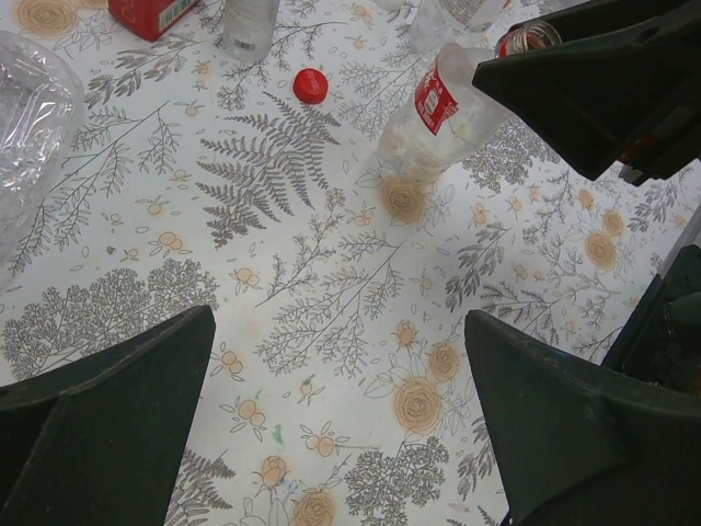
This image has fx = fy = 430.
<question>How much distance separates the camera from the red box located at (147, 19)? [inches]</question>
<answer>about 12.7 in</answer>
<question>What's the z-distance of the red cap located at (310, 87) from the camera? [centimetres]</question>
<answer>about 36.4 cm</answer>
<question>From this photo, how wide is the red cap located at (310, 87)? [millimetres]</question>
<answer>about 28 mm</answer>
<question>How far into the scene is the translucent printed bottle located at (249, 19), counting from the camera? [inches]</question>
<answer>about 12.7 in</answer>
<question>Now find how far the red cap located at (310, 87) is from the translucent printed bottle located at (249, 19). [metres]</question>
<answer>about 0.070 m</answer>
